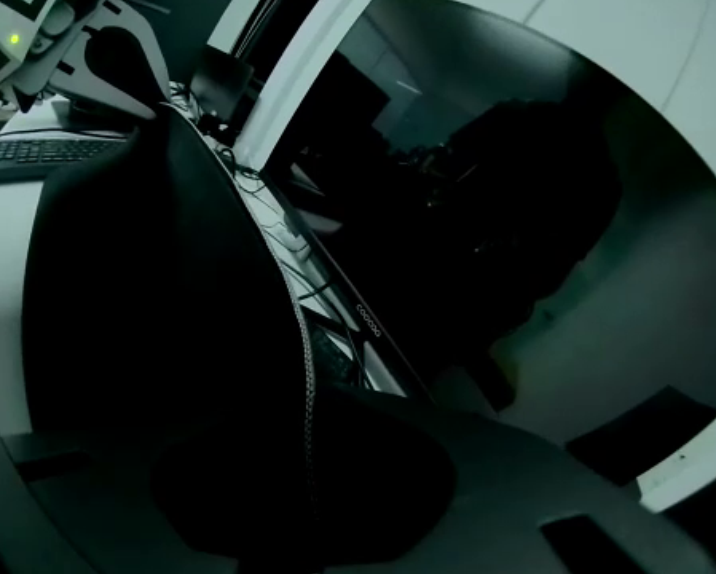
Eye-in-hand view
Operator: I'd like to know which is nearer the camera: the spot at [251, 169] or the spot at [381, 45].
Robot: the spot at [381, 45]
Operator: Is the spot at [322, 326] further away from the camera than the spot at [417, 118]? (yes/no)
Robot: yes
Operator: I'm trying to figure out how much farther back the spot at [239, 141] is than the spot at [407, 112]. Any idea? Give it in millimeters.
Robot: approximately 447 mm
